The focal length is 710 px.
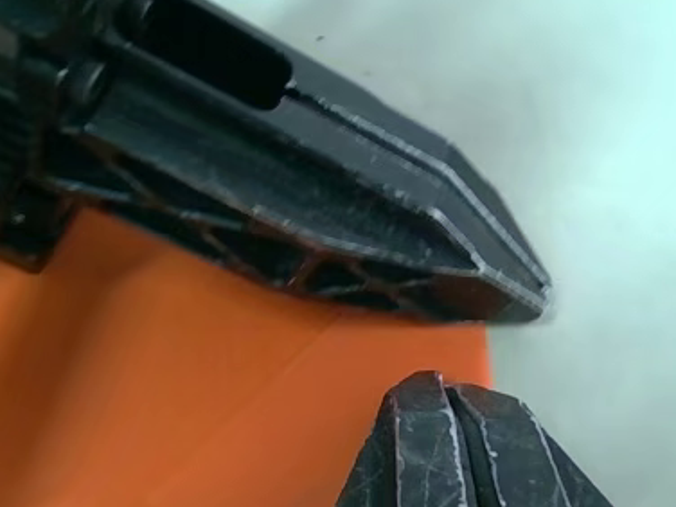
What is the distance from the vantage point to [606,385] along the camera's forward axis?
0.10 m

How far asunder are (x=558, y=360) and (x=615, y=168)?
1.52 inches

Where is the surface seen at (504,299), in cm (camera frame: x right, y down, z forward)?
(2.4, 0.7, 9.8)

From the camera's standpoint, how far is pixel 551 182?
12.0 cm

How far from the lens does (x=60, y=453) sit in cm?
10.3

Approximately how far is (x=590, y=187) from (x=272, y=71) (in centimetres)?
5.8

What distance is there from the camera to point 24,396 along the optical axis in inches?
4.22

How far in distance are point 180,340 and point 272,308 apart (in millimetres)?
15

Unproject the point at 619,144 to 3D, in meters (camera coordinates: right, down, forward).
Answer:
(0.050, -0.019, 0.124)

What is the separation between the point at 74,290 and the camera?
0.376ft

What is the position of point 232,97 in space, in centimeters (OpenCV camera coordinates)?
(-1.3, -2.0, 9.4)

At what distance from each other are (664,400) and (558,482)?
0.04 m

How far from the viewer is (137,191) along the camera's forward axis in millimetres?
95

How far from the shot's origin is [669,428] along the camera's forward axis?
9.6 centimetres

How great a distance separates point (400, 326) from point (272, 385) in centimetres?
2.1

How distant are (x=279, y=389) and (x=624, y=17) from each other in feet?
0.33

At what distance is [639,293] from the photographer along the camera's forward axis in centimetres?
10.8

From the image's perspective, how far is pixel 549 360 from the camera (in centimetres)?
10.5
